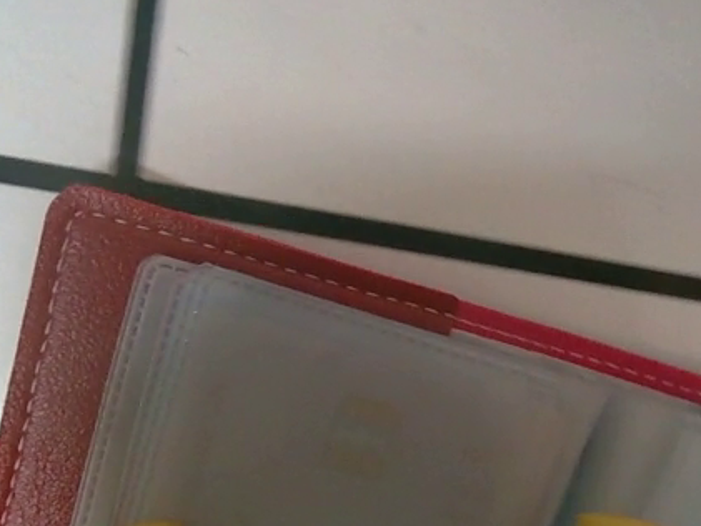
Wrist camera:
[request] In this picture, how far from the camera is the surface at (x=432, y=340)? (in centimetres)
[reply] 9.3
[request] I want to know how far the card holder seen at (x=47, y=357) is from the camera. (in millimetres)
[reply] 94
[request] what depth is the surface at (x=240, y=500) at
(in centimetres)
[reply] 9.2
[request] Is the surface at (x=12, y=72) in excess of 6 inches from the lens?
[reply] No.
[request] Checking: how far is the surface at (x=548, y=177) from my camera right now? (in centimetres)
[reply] 9.8
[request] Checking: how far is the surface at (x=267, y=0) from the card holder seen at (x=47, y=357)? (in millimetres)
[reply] 59
